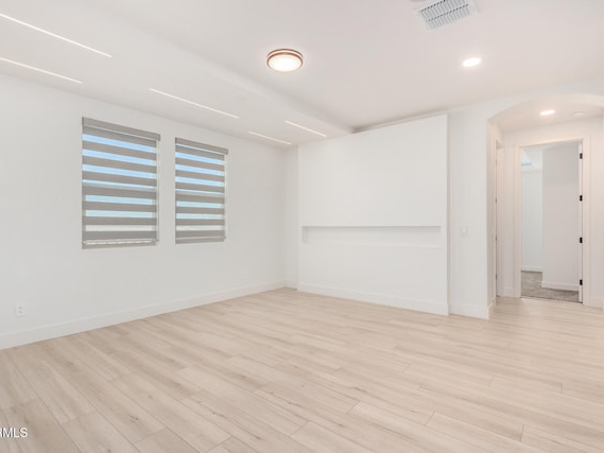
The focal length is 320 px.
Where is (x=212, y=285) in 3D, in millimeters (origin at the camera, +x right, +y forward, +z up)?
(-1470, 5287, -977)

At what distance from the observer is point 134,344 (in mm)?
3366

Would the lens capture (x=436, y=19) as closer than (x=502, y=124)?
Yes

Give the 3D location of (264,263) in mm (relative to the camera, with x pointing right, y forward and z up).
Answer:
(-727, 6261, -720)

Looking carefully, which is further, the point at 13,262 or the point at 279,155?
the point at 279,155

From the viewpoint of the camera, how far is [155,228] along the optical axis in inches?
178

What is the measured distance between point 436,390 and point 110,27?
376cm

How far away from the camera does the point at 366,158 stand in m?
5.40

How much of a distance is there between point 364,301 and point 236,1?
442 centimetres

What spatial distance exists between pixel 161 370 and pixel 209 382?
51cm

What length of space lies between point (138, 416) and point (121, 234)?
2.67 metres

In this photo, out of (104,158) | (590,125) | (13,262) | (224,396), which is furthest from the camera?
(590,125)

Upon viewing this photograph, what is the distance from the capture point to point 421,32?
285 centimetres

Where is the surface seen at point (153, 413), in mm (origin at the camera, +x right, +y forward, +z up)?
(-987, 2121, -1238)

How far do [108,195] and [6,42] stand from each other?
71.1 inches

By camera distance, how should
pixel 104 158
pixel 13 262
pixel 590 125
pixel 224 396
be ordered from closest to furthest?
1. pixel 224 396
2. pixel 13 262
3. pixel 104 158
4. pixel 590 125

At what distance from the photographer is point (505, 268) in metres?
5.95

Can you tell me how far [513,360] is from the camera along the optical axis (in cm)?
307

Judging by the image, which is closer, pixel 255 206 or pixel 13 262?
pixel 13 262

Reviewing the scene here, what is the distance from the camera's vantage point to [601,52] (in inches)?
129

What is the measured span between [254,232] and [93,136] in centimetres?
297

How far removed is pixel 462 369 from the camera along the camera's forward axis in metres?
2.85

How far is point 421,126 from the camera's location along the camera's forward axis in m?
4.85
